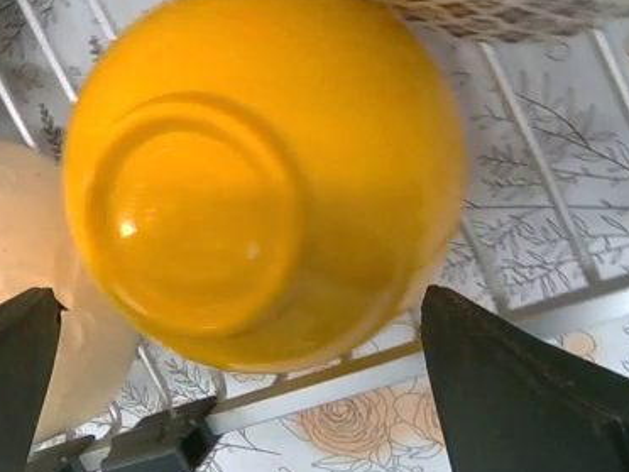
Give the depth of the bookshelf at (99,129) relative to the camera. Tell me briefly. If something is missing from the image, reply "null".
null

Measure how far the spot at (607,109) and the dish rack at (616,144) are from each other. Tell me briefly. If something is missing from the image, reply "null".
Best guess: 11 mm.

